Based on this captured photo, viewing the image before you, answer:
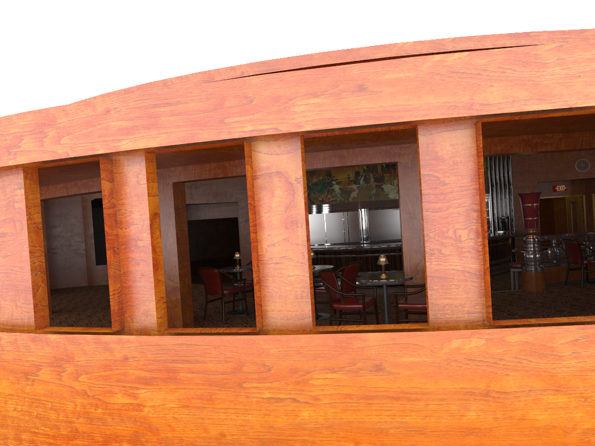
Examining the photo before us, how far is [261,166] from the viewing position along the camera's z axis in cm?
398

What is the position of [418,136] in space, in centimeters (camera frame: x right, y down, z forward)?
(88, -68, 376)

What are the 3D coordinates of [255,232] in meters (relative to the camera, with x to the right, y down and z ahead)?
(-0.32, 0.02, 3.97)

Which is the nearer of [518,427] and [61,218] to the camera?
[518,427]

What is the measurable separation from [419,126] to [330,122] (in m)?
0.66

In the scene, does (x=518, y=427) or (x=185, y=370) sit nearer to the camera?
(x=518, y=427)

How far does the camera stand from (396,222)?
1593cm

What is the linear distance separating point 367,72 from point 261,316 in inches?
77.7

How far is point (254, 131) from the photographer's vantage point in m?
3.76

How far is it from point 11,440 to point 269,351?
270 centimetres

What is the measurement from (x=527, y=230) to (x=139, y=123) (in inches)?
269

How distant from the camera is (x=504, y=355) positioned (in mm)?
3534

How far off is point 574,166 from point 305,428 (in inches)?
560

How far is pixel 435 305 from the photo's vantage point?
3.78 metres

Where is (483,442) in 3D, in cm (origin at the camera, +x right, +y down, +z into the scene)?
(128, 147, 356)

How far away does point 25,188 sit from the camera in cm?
450

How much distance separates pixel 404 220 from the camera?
6.22 meters

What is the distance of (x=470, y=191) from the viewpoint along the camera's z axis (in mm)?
3729

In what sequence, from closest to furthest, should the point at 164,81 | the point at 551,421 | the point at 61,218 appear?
the point at 551,421 → the point at 164,81 → the point at 61,218

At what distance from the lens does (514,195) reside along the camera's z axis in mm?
15464

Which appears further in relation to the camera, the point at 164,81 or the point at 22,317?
the point at 164,81

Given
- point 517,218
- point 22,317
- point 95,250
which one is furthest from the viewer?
point 95,250

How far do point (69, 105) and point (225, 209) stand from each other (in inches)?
456
